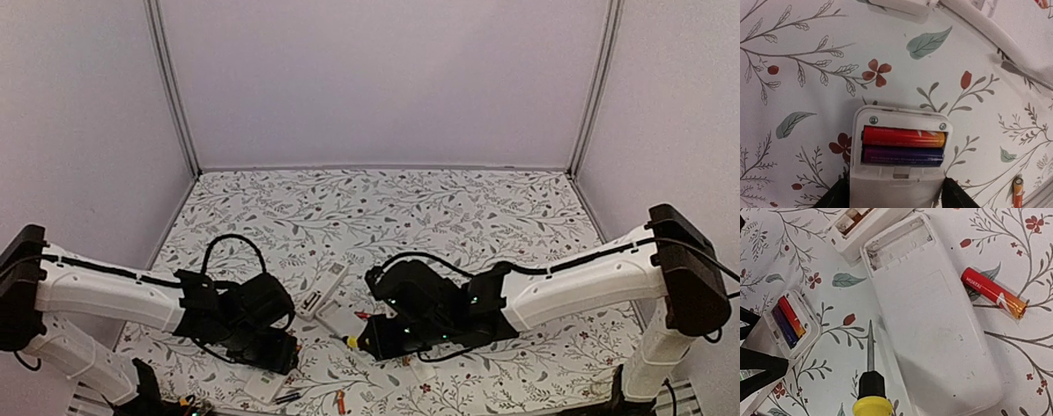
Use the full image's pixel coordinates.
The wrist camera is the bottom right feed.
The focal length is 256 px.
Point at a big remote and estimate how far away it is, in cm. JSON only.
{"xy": [939, 329], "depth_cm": 13.8}
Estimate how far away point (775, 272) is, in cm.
24.2
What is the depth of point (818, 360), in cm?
20.1
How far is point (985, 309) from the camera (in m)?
0.143
